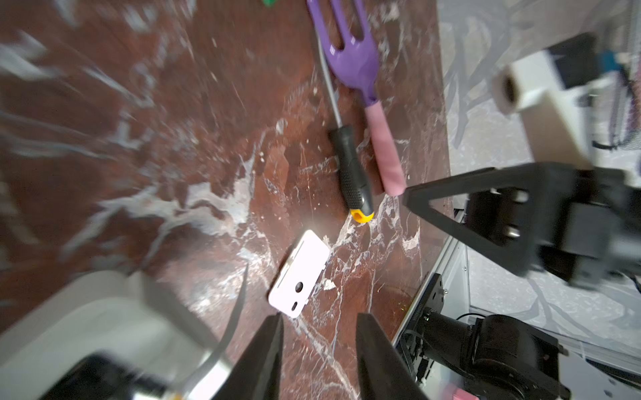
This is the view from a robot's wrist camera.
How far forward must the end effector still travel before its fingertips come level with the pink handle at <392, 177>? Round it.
18 cm along the approach axis.
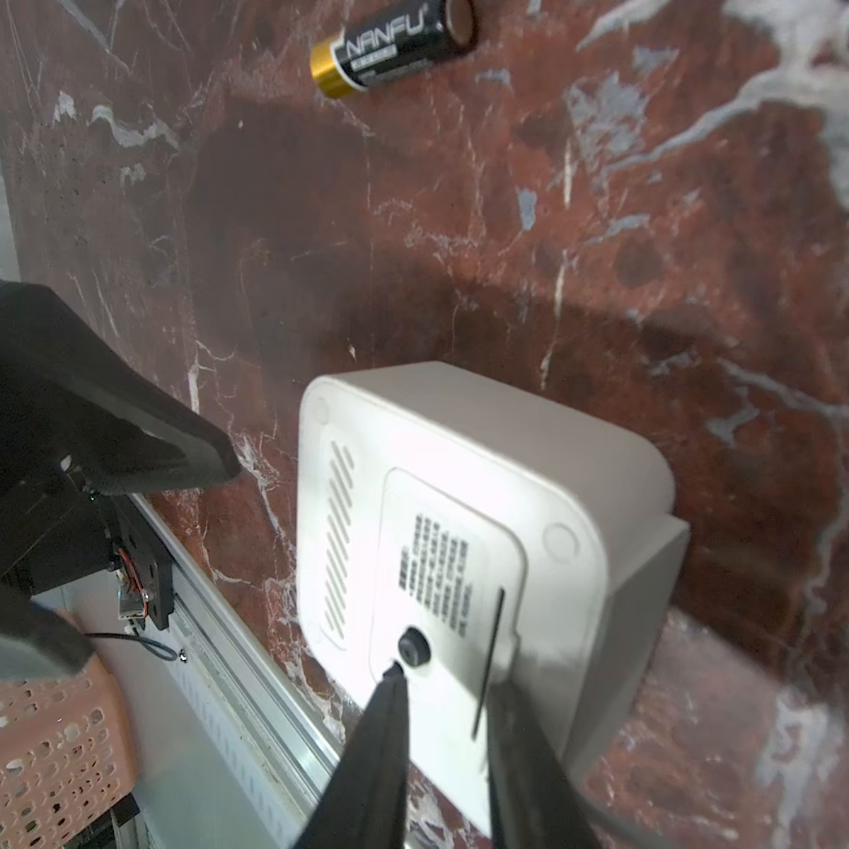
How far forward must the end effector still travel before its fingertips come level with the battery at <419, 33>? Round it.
7 cm along the approach axis.
